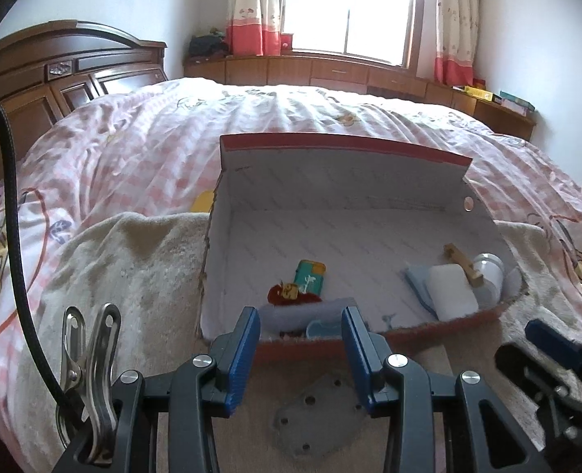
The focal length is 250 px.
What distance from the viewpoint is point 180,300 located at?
0.197 m

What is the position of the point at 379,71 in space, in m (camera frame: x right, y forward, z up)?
(0.795, 1.858, 1.543)

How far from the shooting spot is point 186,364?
2.91 inches

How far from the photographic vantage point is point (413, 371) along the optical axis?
2.60 inches

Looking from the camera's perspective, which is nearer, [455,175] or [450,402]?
[450,402]

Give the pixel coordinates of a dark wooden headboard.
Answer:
(56, 80)

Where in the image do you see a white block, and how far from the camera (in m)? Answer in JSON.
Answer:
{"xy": [451, 293], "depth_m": 0.171}

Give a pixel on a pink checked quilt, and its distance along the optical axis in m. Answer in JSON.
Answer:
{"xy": [261, 113], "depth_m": 0.480}

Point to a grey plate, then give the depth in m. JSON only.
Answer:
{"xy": [316, 418], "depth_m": 0.135}

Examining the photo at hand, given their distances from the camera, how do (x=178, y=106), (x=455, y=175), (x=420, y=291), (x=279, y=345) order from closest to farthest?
(x=279, y=345) < (x=420, y=291) < (x=455, y=175) < (x=178, y=106)

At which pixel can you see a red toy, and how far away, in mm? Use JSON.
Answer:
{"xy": [289, 294], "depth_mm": 178}

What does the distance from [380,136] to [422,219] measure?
0.705ft

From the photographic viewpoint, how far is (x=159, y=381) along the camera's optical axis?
0.220 feet

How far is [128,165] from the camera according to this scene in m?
0.384

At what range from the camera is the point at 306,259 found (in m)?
0.215

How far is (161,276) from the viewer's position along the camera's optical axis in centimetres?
21.2

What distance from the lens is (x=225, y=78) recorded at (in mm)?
1906

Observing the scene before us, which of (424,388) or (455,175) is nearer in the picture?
(424,388)

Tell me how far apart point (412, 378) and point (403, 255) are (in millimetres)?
192

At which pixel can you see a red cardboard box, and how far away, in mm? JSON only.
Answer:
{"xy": [445, 329], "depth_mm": 150}

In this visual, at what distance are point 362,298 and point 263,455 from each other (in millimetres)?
148

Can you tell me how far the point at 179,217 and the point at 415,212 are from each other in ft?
0.916

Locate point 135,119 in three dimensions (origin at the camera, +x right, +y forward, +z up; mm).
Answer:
(-399, 503, 302)
